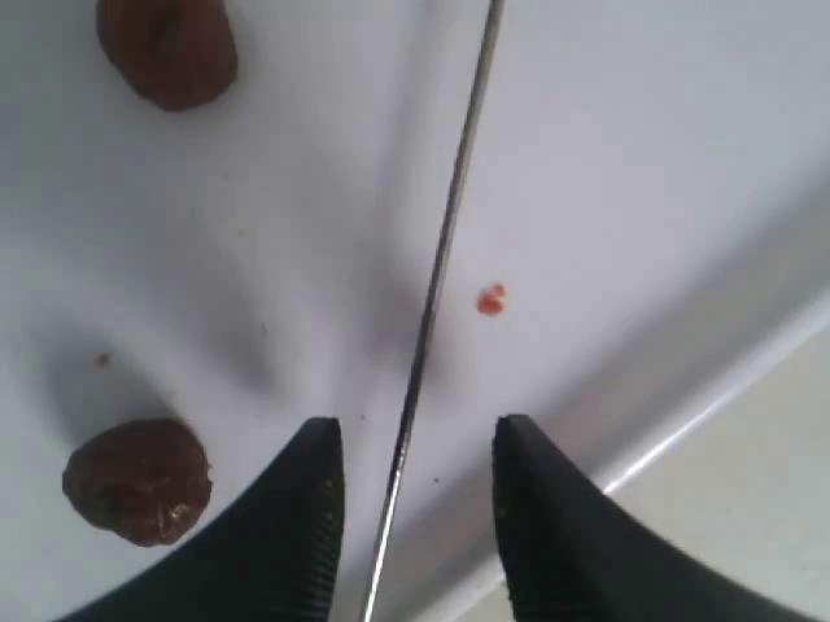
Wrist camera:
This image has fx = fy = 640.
EE-frame vertical error the white tray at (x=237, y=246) (cm; positive means up)	3.6
the metal skewer left/right of gripper	right
the metal skewer forward separation from fingertips along the tool axis (cm)	2.6
the white tray L/R of the fingertips	left
the white tray ahead of fingertips along the approach axis (cm)	2.2
